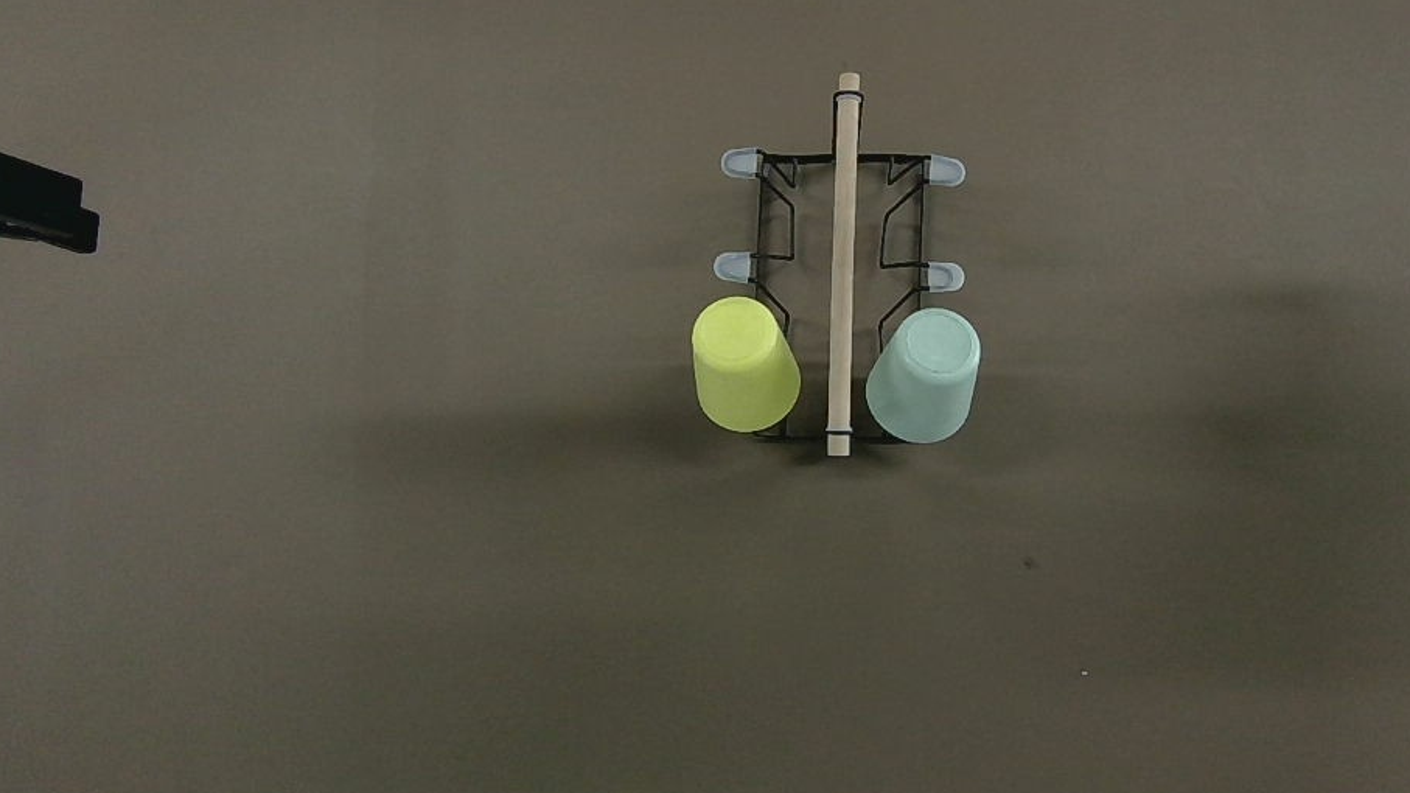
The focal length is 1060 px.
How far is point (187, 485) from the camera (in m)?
0.84
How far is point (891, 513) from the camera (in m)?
0.84
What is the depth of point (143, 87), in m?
0.88
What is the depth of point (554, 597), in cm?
83.7
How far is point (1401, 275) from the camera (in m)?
0.85
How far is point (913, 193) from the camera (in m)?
0.86
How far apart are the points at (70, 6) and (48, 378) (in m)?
0.31
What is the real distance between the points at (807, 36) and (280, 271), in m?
0.47
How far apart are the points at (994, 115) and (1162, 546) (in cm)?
37.0
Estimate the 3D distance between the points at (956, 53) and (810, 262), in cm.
21.3
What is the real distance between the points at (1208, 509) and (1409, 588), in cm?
16.7
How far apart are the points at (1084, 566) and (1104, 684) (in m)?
0.09
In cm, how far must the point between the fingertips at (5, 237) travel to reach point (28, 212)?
10.2
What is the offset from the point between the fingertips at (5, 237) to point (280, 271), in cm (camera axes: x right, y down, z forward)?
-1.7, 1.1, 30.6
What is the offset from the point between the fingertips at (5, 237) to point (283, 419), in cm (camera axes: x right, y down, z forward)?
-0.8, 12.8, 29.4
